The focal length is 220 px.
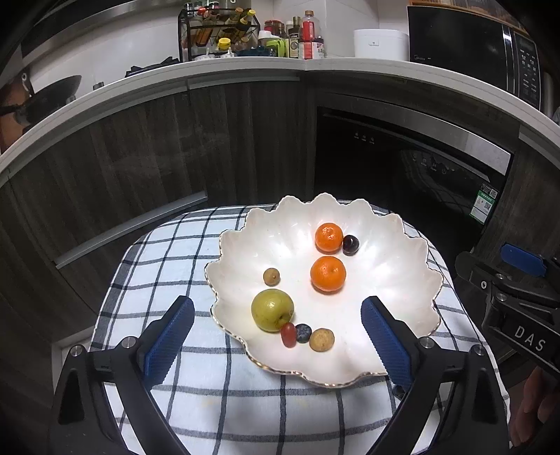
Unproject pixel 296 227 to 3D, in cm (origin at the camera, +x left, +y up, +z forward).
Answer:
(-3.2, 1.8, 33.9)

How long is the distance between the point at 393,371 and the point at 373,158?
1.903ft

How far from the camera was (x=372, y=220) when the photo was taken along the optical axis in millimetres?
314

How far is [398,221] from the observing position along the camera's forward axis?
28.4 centimetres

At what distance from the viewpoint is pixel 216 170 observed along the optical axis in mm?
605

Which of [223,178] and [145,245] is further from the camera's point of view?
[223,178]

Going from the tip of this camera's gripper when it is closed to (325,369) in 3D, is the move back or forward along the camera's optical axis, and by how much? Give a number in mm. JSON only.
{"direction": "forward", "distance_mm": 52}

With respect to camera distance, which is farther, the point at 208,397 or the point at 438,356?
the point at 208,397

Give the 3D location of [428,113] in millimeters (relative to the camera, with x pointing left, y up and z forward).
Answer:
(-337, 278, 327)

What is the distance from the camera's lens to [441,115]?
30.2 centimetres

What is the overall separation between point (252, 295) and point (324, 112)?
610 millimetres

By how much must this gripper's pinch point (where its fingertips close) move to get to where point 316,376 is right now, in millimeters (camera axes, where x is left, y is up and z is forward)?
(-34, -83, 24)

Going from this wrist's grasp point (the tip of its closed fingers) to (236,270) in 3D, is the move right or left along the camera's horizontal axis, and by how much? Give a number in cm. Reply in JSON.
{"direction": "left", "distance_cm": 5.3}

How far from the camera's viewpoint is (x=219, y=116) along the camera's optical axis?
511 mm

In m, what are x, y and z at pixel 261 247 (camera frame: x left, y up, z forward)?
(0.022, -0.014, 0.316)

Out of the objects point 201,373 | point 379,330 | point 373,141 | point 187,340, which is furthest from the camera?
point 373,141

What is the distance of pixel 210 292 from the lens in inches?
11.36

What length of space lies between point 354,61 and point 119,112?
0.596m

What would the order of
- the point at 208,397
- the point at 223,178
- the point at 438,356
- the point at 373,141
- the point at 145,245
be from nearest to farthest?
the point at 438,356 < the point at 208,397 < the point at 145,245 < the point at 373,141 < the point at 223,178

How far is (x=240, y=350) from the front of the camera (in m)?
0.224

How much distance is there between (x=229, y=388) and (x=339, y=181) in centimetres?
66.2

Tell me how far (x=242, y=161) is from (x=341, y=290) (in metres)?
0.511

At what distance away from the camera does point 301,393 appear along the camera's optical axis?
18.2cm

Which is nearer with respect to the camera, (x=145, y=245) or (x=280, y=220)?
(x=280, y=220)

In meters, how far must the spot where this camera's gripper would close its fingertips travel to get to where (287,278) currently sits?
0.169

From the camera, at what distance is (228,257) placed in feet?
0.894

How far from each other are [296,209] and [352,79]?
444mm
